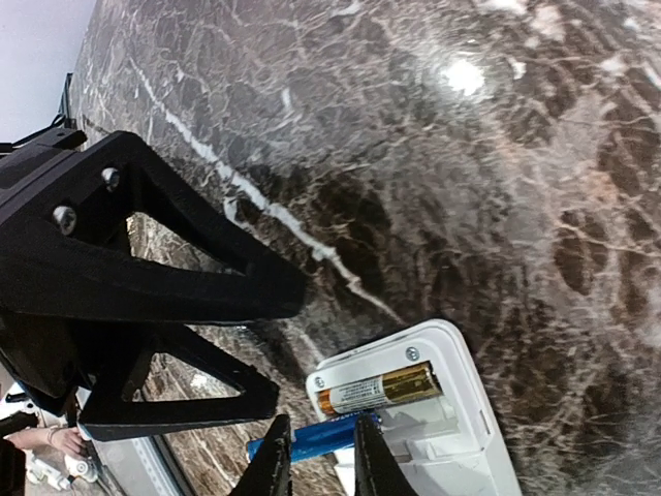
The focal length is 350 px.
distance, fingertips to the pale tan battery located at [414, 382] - 3 centimeters
